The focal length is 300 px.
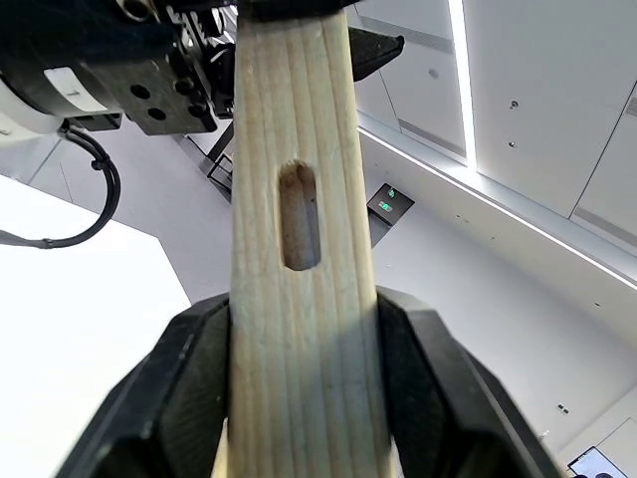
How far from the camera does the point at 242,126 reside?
9.6 cm

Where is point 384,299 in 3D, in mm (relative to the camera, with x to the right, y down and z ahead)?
(18, 9, 79)

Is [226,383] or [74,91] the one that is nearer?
[226,383]

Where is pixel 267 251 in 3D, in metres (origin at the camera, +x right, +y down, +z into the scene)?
(-0.013, -0.004, 0.085)

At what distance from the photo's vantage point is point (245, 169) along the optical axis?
9.2 cm

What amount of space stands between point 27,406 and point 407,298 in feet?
1.451

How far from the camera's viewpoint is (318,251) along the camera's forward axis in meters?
0.091

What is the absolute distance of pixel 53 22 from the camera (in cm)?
11.1

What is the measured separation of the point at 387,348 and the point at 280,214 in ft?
0.157

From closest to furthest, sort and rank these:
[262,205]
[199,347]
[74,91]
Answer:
[199,347] < [262,205] < [74,91]

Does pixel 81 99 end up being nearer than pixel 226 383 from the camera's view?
No

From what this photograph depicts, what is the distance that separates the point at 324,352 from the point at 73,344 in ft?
1.615

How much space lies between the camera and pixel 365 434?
0.240 ft

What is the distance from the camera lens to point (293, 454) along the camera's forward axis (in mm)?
73

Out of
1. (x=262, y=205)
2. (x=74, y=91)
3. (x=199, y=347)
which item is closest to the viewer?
(x=199, y=347)

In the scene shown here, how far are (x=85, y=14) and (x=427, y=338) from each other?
0.159 m

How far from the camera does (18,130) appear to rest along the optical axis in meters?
0.138

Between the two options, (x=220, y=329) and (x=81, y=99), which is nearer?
(x=220, y=329)

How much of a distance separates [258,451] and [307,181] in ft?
0.248

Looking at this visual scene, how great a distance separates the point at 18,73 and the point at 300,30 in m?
0.120

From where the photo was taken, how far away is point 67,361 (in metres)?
0.395

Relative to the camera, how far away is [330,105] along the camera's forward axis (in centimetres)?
9.6

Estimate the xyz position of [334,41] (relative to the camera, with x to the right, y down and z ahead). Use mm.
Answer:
(7, -74, 101)
